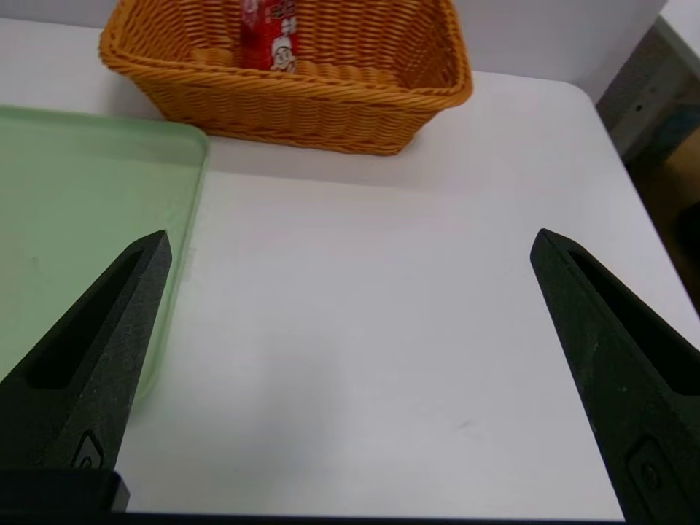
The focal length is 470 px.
lens-to-spot at 542,349 distance (inches): 13.8
the spot at 275,356 depth from viewpoint (inches): 12.3
lens-to-spot at 518,417 distance (inches): 12.5
